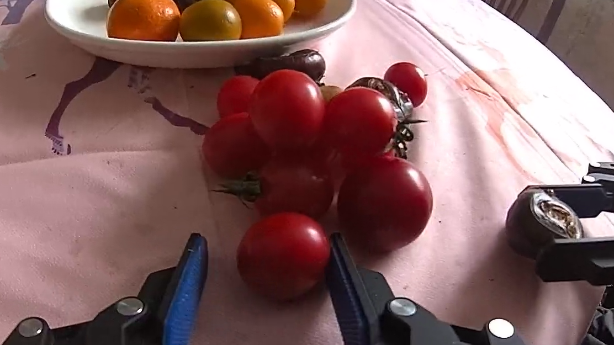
Question: narrower than 0.5 inches, the red tomato at <285, 250>?
Options: No | Yes
Answer: No

Question: At what distance from the camera does the red tomato at <285, 250> appear?
Options: 22.6 inches | 4.0 inches | 7.2 inches | 12.7 inches
Answer: 4.0 inches

Question: Could you work out the distance between the orange at <144, 14> and the red tomato at <285, 250>?
Options: 3.4 inches | 6.0 inches | 1.1 inches | 1.9 inches
Answer: 6.0 inches

Question: How much distance separates the camera from the white plate at <76, 9>?
Options: 5.7 inches | 9.3 inches
Answer: 9.3 inches

